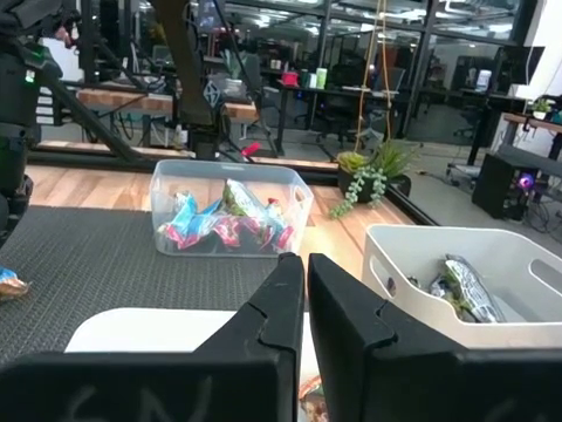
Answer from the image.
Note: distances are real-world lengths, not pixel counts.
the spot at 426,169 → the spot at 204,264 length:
4148 millimetres
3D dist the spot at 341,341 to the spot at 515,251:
449 millimetres
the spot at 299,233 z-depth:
485 millimetres
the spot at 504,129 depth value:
3641 millimetres
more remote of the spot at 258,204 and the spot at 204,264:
The spot at 258,204
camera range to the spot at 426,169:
4199 millimetres
